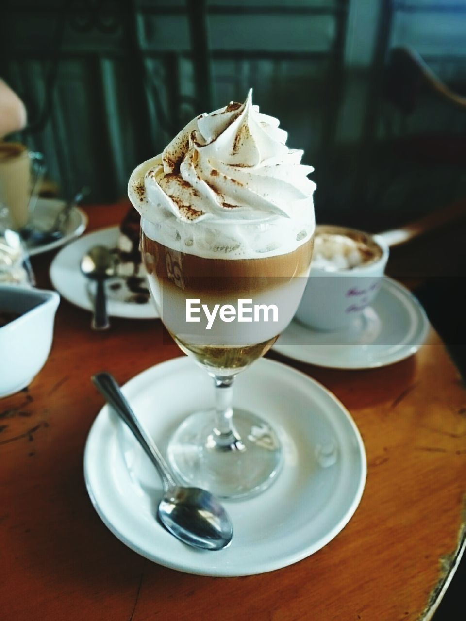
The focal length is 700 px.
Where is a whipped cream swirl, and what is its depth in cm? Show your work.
Pixel: (225, 172)
Opposite edges: (128, 185), (310, 166)
Apparent size = √((310 - 128)² + (185 - 166)²) = 183 px
Real size ≈ 9.0 cm
Distance = focal length · real size / apparent size = 700 · 9.0 / 183 = 34.4 cm
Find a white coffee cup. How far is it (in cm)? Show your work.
Pixel: (342, 283)
Opposite edges: (312, 327), (374, 235)
Apparent size = √((374 - 312)² + (327 - 235)²) = 111 px
Real size ≈ 7.9 cm
Distance = focal length · real size / apparent size = 700 · 7.9 / 111 = 49.8 cm
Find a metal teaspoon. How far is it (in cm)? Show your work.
Pixel: (176, 499)
Opposite edges: (97, 374), (217, 549)
Apparent size = √((217 - 97)² + (549 - 374)²) = 212 px
Real size ≈ 11.1 cm
Distance = focal length · real size / apparent size = 700 · 11.1 / 212 = 36.7 cm
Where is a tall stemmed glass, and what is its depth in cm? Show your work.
Pixel: (227, 274)
Opposite edges: (224, 495), (230, 104)
Apparent size = √((230 - 224)² + (495 - 104)²) = 391 px
Real size ≈ 19.7 cm
Distance = focal length · real size / apparent size = 700 · 19.7 / 391 = 35.3 cm
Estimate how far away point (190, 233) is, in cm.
32.9
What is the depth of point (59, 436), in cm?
41.3
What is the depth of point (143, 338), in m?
0.506
